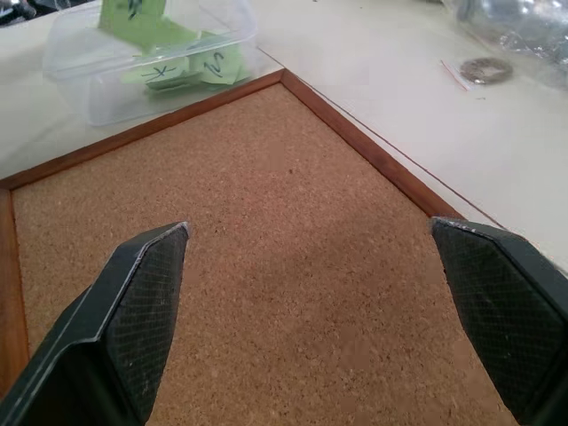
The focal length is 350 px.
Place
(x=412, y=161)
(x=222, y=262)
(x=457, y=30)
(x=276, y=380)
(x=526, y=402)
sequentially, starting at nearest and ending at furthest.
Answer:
(x=526, y=402), (x=276, y=380), (x=222, y=262), (x=412, y=161), (x=457, y=30)

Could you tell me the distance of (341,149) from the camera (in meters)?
0.295

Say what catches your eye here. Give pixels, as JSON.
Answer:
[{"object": "clear box", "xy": [133, 67]}]

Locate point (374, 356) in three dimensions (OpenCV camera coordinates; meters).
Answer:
(0.052, 0.079, 0.189)

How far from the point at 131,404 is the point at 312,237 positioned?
0.187 m

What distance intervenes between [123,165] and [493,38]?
0.393 meters

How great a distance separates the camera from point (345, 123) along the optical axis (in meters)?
0.309

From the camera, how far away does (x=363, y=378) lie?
0.600 feet

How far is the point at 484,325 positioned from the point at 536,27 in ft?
1.241

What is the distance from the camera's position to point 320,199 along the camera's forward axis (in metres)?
0.263

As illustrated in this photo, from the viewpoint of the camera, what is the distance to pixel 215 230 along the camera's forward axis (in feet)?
0.831

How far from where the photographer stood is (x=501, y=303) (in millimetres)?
70

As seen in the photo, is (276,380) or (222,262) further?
(222,262)

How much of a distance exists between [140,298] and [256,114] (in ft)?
0.947

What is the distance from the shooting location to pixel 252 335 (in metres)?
0.203

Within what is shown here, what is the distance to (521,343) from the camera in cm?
6.5

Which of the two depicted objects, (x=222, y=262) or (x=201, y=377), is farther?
(x=222, y=262)

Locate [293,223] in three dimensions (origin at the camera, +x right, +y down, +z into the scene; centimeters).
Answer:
(1.1, 0.8, 25.1)
